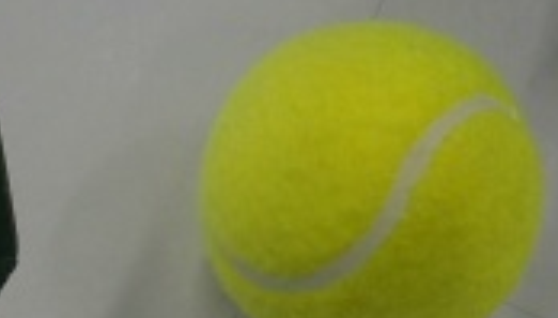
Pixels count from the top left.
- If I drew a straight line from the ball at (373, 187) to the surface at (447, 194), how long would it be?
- Close to 0.012 m.
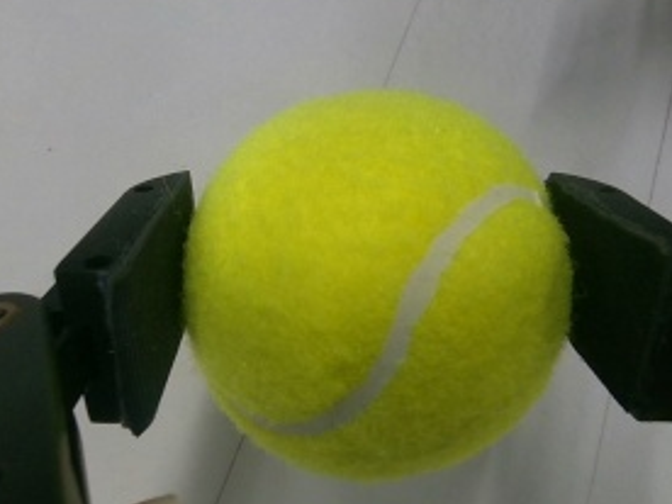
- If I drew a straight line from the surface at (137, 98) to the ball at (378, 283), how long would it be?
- Close to 0.121 m.
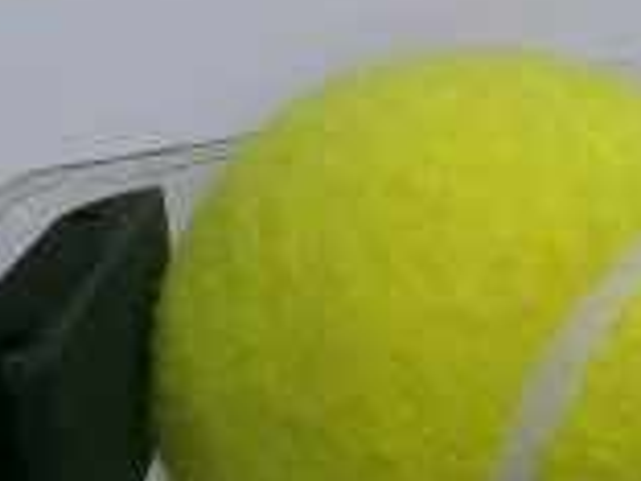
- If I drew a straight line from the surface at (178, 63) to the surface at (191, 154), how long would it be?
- Close to 0.122 m.
